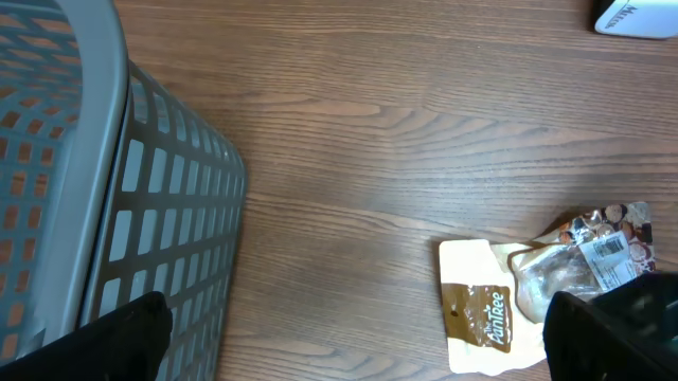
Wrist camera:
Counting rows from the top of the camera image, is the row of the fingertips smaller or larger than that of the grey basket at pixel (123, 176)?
larger

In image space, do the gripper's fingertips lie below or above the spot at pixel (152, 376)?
above

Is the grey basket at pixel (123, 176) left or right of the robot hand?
left

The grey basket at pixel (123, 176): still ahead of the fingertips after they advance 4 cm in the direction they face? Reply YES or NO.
YES

